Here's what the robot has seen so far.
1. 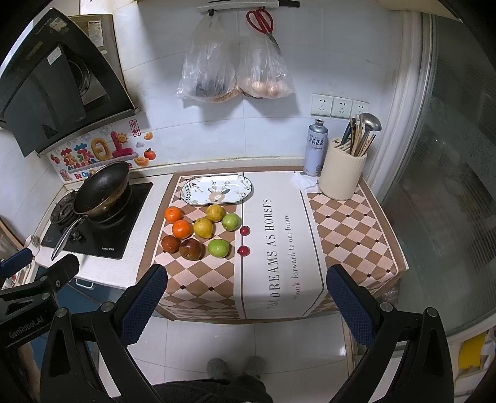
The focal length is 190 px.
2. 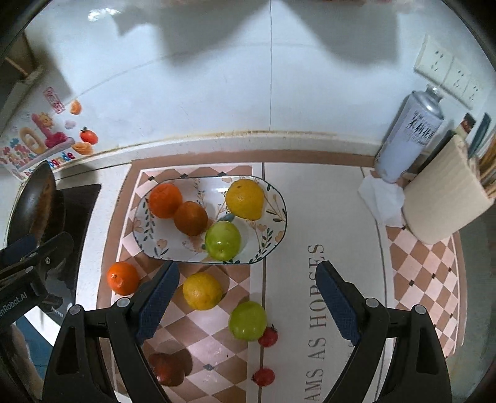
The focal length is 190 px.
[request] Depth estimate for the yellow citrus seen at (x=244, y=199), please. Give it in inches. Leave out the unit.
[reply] 11.3
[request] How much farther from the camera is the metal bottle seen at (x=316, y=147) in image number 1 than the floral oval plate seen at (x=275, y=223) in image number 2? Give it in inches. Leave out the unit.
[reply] 14.9
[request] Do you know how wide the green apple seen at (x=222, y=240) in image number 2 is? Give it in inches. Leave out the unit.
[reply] 2.0
